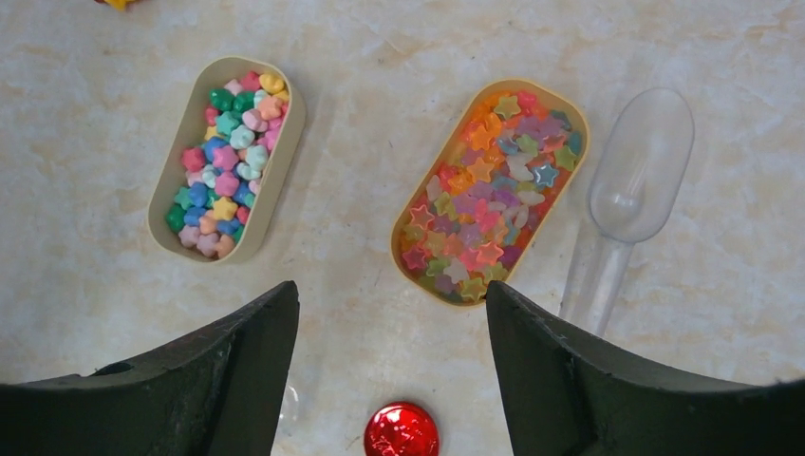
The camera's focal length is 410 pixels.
- fingertip plane to the translucent scoop seen at (646, 151): 17 centimetres
- measured fingertip distance to the red lid seen at (401, 434): 26 centimetres
- hand lateral shift for the translucent scoop seen at (646, 151): 19 centimetres right
